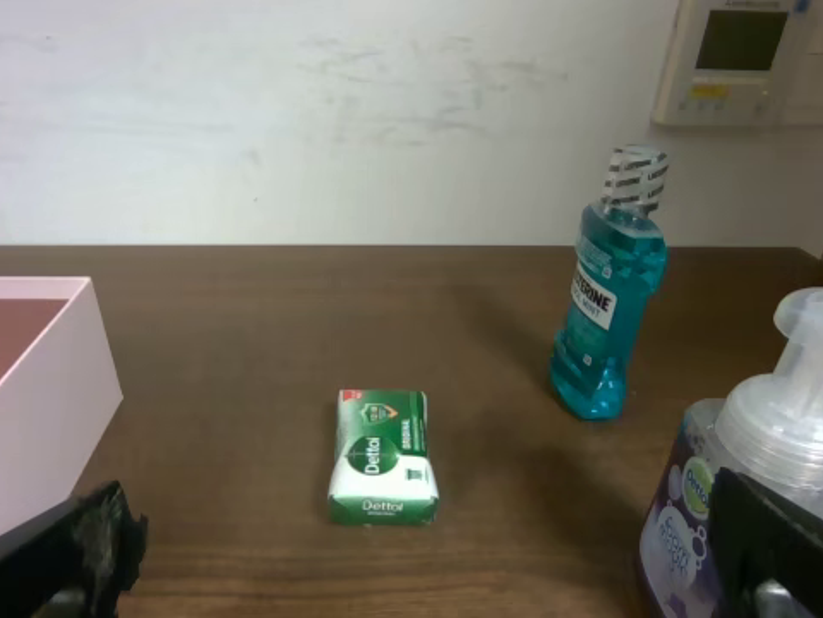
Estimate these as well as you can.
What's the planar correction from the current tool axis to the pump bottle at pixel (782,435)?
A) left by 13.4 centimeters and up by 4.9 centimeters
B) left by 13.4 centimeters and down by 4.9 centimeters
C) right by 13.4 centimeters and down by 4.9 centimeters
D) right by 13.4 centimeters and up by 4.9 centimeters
C
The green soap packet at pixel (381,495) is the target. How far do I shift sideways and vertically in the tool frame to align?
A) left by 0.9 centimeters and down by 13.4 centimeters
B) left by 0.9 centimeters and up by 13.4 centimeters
A
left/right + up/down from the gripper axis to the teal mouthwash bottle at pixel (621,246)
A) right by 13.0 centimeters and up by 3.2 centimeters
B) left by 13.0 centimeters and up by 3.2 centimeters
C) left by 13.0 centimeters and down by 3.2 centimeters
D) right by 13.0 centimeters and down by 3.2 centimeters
D
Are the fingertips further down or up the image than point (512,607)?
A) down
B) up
B
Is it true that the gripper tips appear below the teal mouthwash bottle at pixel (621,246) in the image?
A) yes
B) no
A
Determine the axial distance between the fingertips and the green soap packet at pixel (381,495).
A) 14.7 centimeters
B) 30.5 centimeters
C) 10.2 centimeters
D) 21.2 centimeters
A
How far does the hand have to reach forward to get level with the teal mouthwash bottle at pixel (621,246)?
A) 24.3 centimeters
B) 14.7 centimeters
A
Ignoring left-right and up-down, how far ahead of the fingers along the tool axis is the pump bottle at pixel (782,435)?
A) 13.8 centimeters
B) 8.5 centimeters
B
